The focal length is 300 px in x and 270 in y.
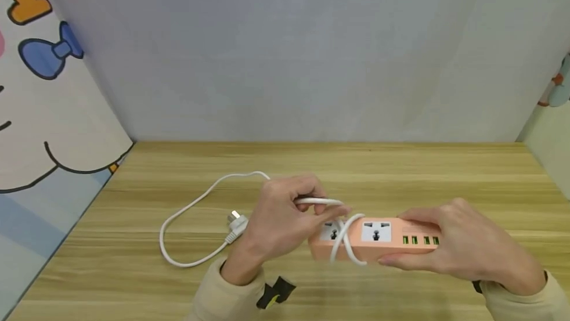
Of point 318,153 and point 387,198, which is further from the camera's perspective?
point 318,153

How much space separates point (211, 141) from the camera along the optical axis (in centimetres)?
80.1

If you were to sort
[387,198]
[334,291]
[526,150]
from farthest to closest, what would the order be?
[526,150] > [387,198] > [334,291]

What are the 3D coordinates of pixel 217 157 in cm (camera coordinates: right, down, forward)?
(-16.4, -0.6, 75.1)

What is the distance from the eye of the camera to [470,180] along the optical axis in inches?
24.51

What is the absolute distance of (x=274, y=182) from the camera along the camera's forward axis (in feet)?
1.050

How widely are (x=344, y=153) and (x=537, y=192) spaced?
0.427 metres

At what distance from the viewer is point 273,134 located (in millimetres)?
772

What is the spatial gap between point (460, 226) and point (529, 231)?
377 millimetres

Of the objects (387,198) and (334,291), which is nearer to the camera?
(334,291)

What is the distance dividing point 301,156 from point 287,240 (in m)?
0.439

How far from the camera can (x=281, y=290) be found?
14.70 inches

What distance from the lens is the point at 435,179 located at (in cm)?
63.4

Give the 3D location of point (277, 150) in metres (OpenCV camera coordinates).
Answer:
(-0.017, -0.026, 0.760)

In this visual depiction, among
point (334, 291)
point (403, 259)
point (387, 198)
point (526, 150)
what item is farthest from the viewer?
point (526, 150)

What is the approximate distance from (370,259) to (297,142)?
1.593 ft

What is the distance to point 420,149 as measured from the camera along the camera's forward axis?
0.713 meters

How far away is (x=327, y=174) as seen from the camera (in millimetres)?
673

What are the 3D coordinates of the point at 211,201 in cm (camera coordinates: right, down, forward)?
(-15.2, 9.7, 63.6)

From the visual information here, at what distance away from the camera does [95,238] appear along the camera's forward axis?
61.4 centimetres

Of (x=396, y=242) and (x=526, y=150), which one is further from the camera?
(x=526, y=150)

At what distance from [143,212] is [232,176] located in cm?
20.2

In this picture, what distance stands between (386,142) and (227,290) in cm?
57.6
